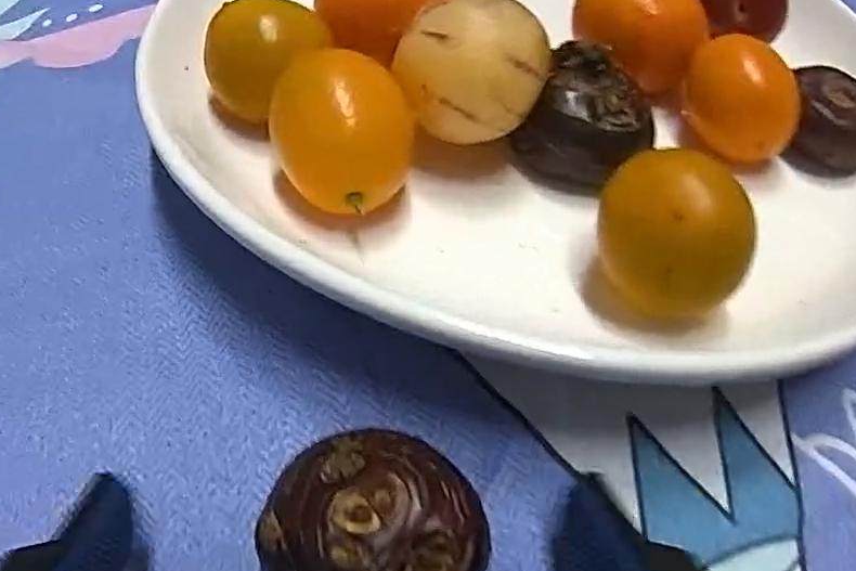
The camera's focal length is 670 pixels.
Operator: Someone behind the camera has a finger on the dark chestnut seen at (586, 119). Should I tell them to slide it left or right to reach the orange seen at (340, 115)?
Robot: Left.
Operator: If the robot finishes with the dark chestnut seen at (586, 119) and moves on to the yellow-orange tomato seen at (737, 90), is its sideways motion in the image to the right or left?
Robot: Right.
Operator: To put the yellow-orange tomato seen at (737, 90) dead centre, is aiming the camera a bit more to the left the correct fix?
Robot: No.
